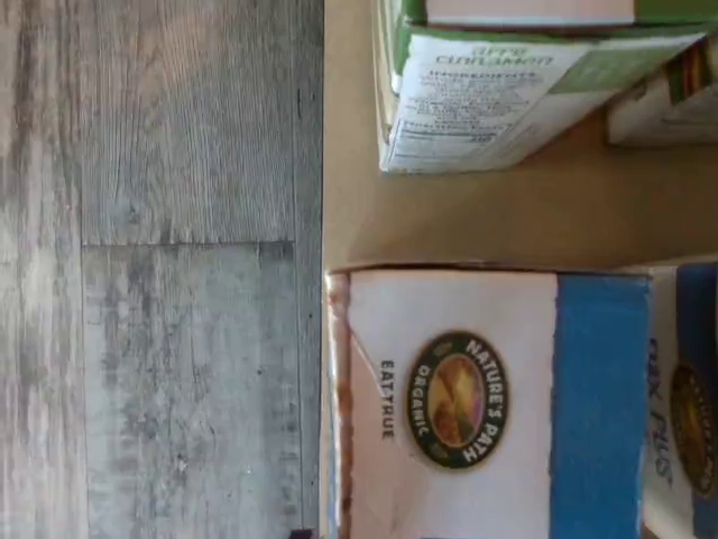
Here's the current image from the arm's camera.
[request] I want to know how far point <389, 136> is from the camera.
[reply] 9.5 inches
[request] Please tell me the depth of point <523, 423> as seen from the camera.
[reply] 5.4 inches
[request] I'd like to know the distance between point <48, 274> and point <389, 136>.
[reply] 10.9 inches
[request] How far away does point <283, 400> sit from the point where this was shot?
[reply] 16.5 inches
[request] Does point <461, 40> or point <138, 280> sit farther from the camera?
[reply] point <138, 280>
